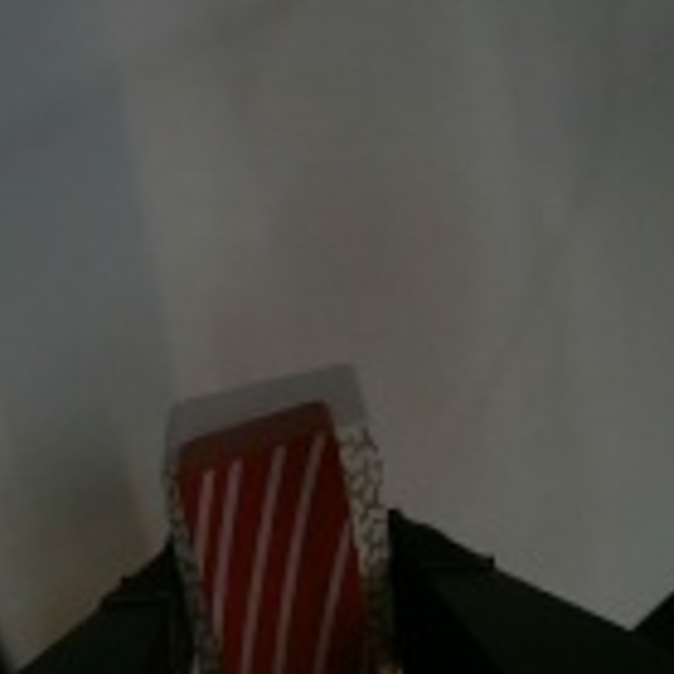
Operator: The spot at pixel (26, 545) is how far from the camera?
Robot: The spot at pixel (26, 545) sits about 0.198m away.
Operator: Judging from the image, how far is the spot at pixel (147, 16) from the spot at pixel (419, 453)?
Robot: Roughly 0.128m.
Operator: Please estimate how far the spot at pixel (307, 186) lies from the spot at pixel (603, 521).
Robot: It's about 0.154m.
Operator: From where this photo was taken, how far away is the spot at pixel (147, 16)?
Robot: Around 0.197m.
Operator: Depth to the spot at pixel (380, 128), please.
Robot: About 0.227m from the camera.
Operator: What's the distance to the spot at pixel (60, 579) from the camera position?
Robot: The camera is 0.202m from the spot at pixel (60, 579).
